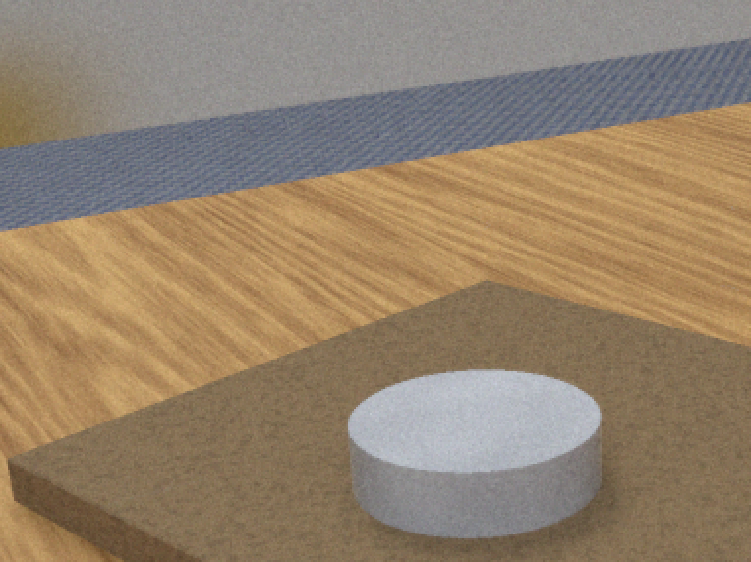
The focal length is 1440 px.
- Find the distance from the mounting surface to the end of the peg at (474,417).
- 1.4 centimeters
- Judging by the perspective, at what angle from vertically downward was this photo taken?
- 72°
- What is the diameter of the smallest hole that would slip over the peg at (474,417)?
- 5.2 centimeters
